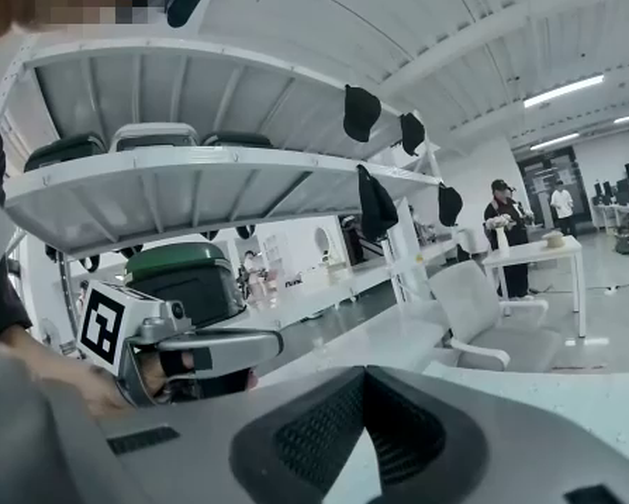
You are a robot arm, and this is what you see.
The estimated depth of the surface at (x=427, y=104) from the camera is 241.9 cm.
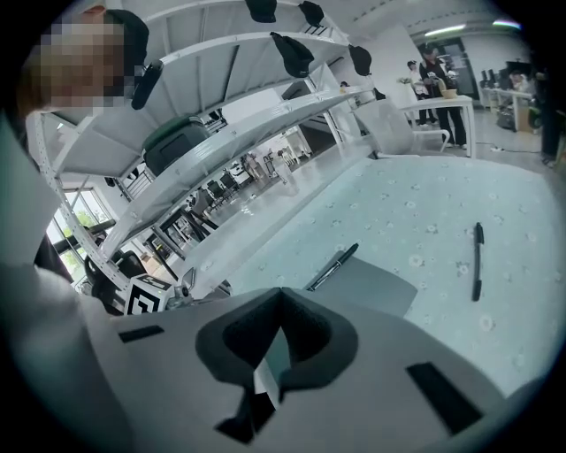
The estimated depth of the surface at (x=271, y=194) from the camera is 92.4 cm.
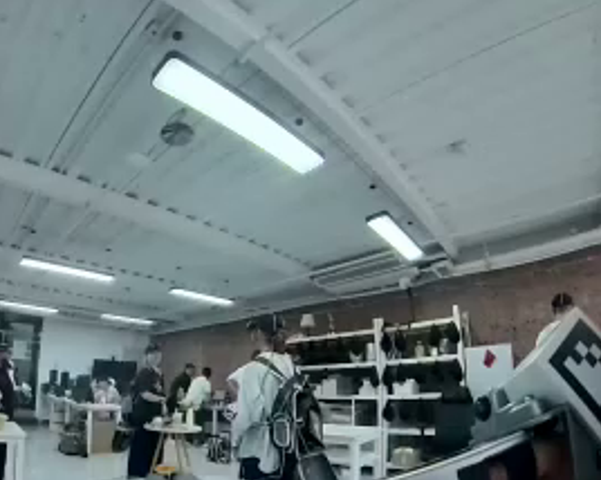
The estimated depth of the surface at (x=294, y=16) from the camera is 173.1 cm.
